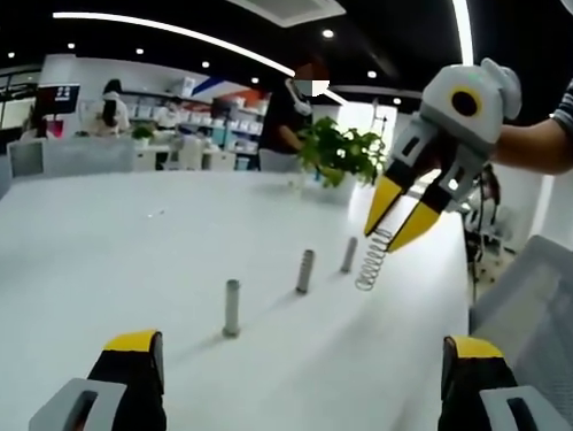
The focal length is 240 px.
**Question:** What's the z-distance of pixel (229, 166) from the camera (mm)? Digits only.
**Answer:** 3258

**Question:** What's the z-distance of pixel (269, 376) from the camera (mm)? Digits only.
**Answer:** 165

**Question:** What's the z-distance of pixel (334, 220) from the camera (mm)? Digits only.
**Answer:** 669

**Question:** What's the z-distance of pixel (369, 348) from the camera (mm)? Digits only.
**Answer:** 208

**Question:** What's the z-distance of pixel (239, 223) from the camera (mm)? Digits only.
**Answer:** 515

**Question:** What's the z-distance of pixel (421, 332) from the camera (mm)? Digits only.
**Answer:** 234

